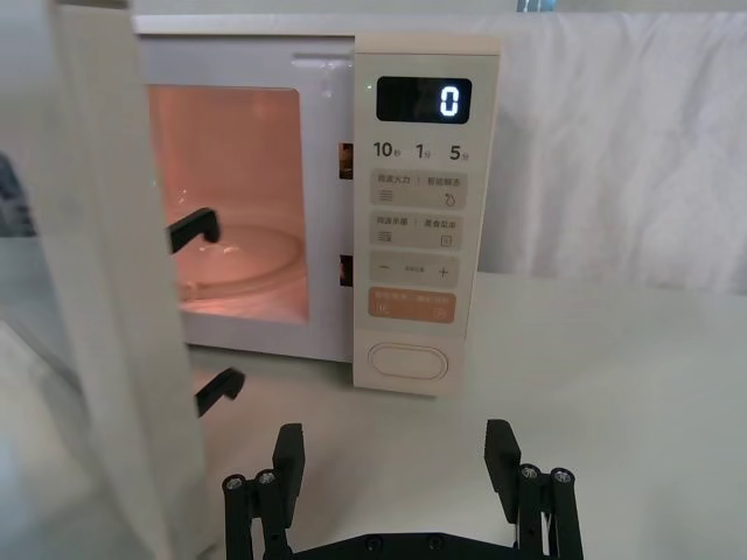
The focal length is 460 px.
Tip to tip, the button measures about 57 mm.
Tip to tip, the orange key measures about 57 mm.
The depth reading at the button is 329 mm.
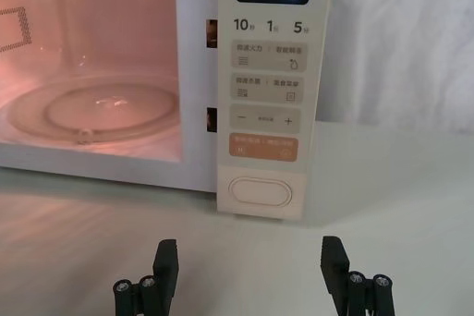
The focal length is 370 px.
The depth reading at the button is 333 mm.
